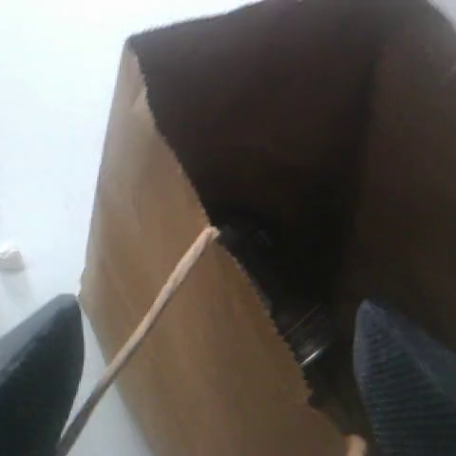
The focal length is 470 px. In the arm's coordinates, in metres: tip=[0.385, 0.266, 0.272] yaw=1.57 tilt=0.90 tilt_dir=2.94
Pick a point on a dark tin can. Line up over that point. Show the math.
Dark tin can: at (311, 336)
Where the gripper would land: (117, 427)
Offset right in the picture ≈ 0.016 m
Offset up in the picture ≈ -0.005 m (measured in the arm's xy plane; from this camera angle, the point appears above the landing spot)
Picture right, in the arm's axes = (cos(yaw), sin(yaw)) = (cos(1.57), sin(1.57)) = (0.001, 1.000)
Picture up, in the arm's axes = (-sin(yaw), cos(yaw)) = (-1.000, 0.001)
Move = offset right · picture right + offset up · picture up = 0.016 · (0.001, 1.000) + (-0.005) · (-1.000, 0.001) = (0.005, 0.016) m
Goal = tip + move = (0.385, 0.266) + (0.005, 0.016) = (0.390, 0.282) m
Length of the move = √(0.005² + 0.016²) = 0.017 m
Lined up before the move (within 0.02 m)? 0.017 < 0.02, so yes
